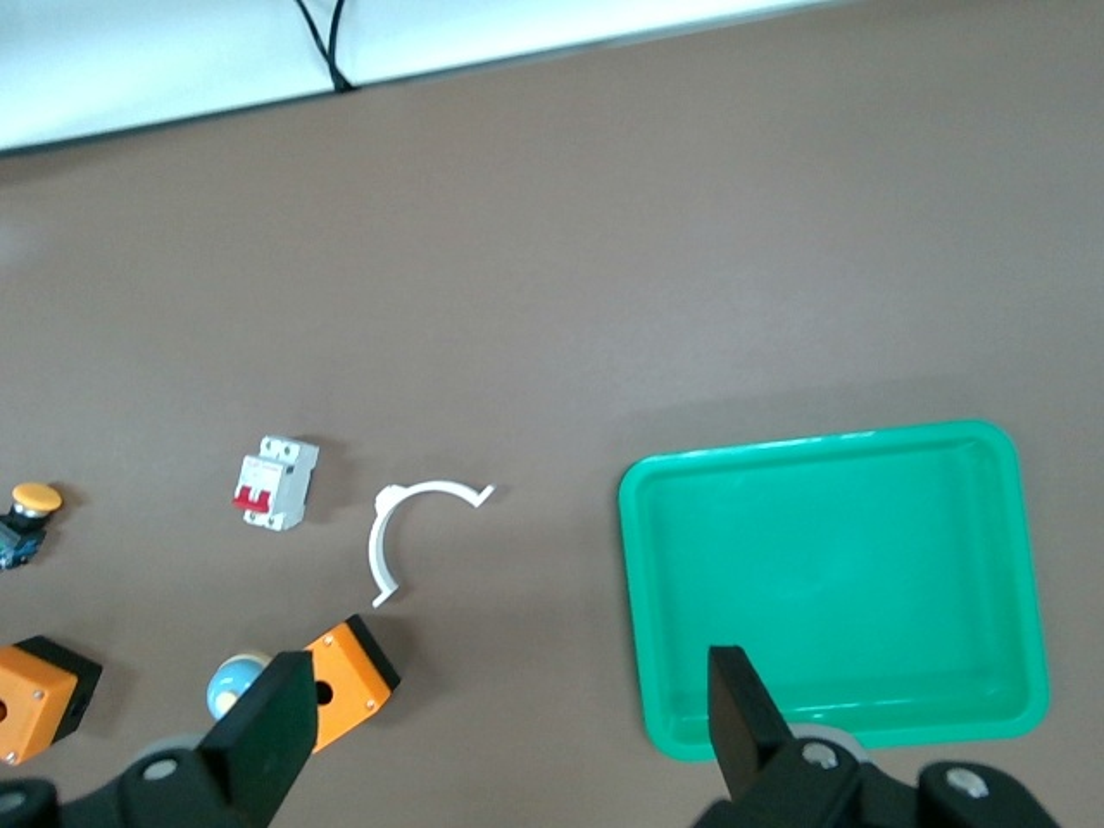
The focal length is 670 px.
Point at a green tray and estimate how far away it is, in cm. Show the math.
Location: (1016, 520)
Endpoints: (631, 619), (1034, 573)
Span in the image = √((1034 - 631)² + (619 - 573)²) = 406 px
Actual span ≈ 33.2 cm
Depth = focal length × actual span / span in the image = 670 × 33.2 / 406 = 54.8 cm
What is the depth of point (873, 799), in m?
0.10
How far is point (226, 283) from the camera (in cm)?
63.6
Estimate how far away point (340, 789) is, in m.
0.62
